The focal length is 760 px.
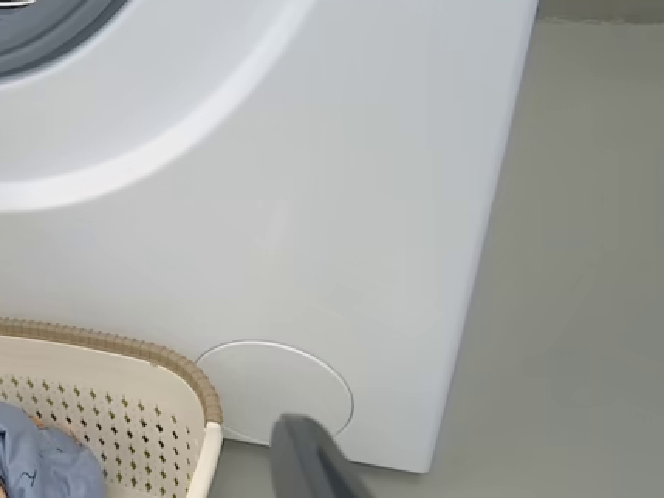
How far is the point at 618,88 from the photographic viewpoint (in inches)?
36.86

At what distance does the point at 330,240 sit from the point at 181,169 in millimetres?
82

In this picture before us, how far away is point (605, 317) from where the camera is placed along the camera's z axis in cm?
66.5

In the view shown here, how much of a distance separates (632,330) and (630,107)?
1.080 ft

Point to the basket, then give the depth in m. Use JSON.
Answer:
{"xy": [34, 330], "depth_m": 0.463}

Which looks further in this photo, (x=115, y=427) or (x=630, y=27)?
(x=630, y=27)

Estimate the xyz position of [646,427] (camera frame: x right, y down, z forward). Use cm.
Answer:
(20.0, 12.0, 58.4)

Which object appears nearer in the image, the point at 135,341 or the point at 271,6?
the point at 271,6

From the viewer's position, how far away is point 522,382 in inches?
24.00

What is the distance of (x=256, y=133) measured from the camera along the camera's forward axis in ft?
1.212

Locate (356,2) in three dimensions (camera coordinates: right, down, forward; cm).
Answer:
(0.8, -9.6, 32.6)

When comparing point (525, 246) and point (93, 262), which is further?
point (525, 246)

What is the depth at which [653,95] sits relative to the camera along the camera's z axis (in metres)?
0.923

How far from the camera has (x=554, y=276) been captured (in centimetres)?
70.0

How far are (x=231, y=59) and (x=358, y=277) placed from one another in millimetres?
130

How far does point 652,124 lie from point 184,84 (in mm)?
625

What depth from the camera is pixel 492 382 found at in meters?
0.607

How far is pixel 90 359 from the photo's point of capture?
464 millimetres
